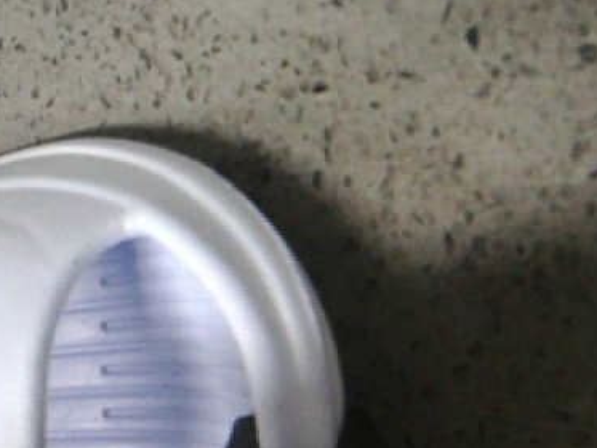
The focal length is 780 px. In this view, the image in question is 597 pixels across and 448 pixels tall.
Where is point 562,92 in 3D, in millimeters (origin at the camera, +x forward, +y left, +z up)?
(110, -37, 18)

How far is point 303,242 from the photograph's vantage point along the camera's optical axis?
0.439 feet

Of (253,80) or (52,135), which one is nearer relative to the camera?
(253,80)

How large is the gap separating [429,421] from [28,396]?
6.9 centimetres

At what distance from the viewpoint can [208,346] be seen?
5.35 inches

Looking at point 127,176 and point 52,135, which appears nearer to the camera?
point 127,176

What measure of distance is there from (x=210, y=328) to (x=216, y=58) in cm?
4.8

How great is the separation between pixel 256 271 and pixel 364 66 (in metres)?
0.037

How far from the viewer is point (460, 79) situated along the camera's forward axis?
0.385ft

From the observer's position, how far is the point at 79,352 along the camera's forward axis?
0.150m

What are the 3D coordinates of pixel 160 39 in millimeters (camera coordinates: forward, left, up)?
(147, 25, 34)

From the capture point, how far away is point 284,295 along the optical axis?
0.113 meters

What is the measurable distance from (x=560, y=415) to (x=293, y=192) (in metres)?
0.055

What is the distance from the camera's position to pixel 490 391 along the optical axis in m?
0.118

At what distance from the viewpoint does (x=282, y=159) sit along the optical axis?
0.135 metres

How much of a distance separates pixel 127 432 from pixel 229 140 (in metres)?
0.059

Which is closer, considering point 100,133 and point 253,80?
point 253,80

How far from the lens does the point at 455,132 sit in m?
0.118

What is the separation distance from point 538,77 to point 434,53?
0.053ft

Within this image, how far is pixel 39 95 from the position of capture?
0.165 metres

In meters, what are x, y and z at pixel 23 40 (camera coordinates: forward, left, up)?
(0.166, 0.057, 0.038)
